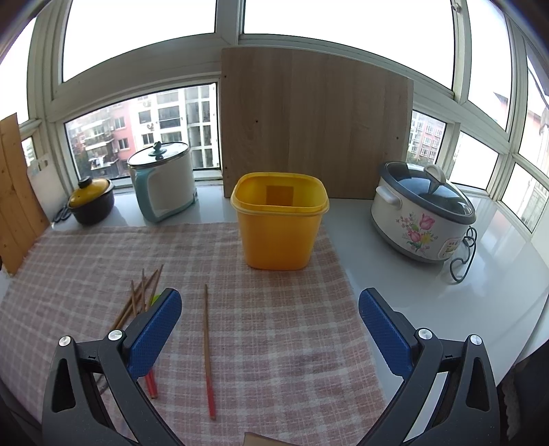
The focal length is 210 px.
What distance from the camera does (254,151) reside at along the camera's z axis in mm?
515

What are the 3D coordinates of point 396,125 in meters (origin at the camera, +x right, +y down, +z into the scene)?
(0.370, -0.303, 0.489)

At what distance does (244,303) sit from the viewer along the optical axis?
0.323 metres

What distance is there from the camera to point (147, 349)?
2.64 inches

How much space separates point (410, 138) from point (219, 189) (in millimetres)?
743

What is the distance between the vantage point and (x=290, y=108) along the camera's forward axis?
1.523ft

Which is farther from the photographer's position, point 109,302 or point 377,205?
point 377,205

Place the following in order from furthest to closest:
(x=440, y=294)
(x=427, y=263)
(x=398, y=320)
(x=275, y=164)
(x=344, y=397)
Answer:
1. (x=275, y=164)
2. (x=427, y=263)
3. (x=440, y=294)
4. (x=344, y=397)
5. (x=398, y=320)

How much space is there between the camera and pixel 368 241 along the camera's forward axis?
45.3 centimetres

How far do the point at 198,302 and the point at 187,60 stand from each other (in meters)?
0.569

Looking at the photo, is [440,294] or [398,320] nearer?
[398,320]

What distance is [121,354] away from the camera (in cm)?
5.4

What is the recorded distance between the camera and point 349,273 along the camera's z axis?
0.377 m

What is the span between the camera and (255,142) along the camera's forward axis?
0.504 meters

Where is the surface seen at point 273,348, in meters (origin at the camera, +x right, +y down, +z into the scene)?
(0.004, 0.169, 0.264)

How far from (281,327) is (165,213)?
37.8cm

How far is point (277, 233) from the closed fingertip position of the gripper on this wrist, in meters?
0.185

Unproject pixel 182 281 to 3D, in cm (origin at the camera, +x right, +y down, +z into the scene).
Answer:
(-15.9, 9.5, 34.7)

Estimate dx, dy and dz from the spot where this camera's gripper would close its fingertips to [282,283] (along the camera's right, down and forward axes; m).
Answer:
(0.020, 0.059, 0.228)

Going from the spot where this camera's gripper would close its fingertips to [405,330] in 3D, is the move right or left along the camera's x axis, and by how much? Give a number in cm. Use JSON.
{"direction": "right", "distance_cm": 5.5}

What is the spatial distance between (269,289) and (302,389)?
174 mm

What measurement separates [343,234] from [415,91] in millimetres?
559

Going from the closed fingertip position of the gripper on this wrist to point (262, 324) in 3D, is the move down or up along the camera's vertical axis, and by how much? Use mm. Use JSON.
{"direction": "down", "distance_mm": 108}

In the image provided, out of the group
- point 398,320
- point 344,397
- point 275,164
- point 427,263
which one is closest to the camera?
point 398,320

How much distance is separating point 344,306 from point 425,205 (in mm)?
237

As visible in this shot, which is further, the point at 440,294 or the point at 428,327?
the point at 440,294

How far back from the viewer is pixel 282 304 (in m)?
0.324
